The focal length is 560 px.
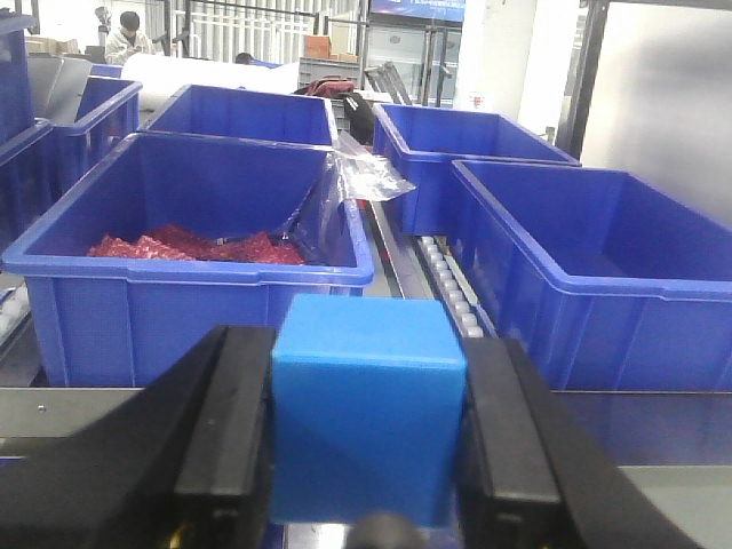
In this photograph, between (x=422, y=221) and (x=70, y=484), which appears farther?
(x=422, y=221)

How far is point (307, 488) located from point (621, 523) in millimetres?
59

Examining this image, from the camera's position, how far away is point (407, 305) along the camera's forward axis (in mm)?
119

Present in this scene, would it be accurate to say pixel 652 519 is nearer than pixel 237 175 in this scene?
Yes

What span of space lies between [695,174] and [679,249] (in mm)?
274

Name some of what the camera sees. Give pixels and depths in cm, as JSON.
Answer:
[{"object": "blue bin", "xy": [196, 269], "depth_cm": 55.0}, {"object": "shelf", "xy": [440, 276], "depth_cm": 97.8}, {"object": "blue block", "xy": [368, 405], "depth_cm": 9.9}]

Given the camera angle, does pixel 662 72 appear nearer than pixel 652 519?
No

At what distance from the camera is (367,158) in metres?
0.890

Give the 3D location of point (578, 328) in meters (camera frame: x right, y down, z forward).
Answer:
(0.257, 0.093, 0.648)

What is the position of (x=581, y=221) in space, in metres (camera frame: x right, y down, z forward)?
(0.430, -0.050, 1.069)

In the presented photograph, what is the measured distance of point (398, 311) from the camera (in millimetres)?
116

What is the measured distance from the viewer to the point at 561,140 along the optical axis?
1.379 m

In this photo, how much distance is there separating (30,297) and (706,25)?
47.09 inches

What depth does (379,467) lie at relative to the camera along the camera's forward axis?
0.347 feet

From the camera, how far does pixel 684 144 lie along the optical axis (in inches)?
43.73

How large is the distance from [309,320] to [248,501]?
3.7cm

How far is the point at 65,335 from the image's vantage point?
0.579 meters

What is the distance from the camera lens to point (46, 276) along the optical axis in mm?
536
